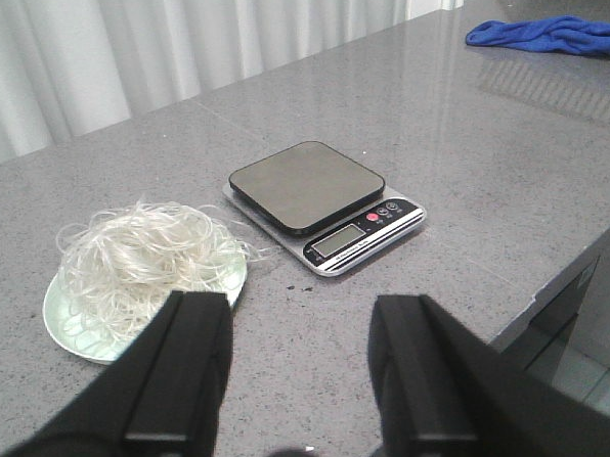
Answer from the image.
From the camera's point of view, which is nearer: pixel (x=383, y=32) or the blue cloth located at (x=554, y=33)?
[1] pixel (x=383, y=32) [2] the blue cloth located at (x=554, y=33)
2
Pick the farther one: pixel (x=158, y=246) or pixel (x=51, y=136).
[1] pixel (x=158, y=246) [2] pixel (x=51, y=136)
2
Between pixel (x=452, y=287) and pixel (x=439, y=432), which is nearer the lens?
[1] pixel (x=452, y=287) [2] pixel (x=439, y=432)
2
Estimate the true distance between pixel (x=241, y=337) and the blue cloth located at (x=554, y=33).
[1] 82.9 centimeters [2] 38.6 centimeters
1
What's the distance from my viewpoint to pixel (x=241, y=337)?
[1] 43.7 centimeters [2] 6.4 centimeters [3] 12.1 centimeters [4] 23.0 centimeters
1
I want to know how far pixel (x=383, y=32) is from pixel (x=452, y=287).
[1] 76.6 centimeters [2] 36.1 centimeters
1
Determine whether pixel (x=68, y=259) is positioned at a distance of less than 21 centimeters from the camera.
[1] No [2] Yes
1
Report the point-to-point distance between pixel (x=158, y=246) and pixel (x=51, y=136).
[1] 8.7 centimeters [2] 25.5 centimeters [3] 43.7 centimeters [4] 14.9 centimeters
3
